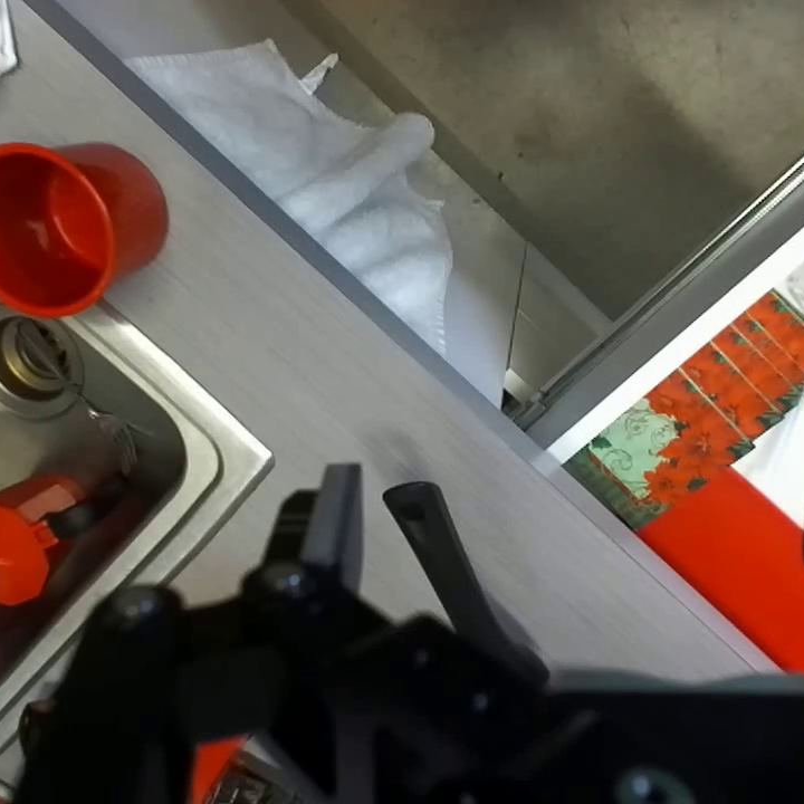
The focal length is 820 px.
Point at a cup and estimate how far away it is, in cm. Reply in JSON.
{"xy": [141, 211], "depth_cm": 45.2}
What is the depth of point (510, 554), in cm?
54.2
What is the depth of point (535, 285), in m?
1.11
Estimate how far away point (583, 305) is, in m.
1.22
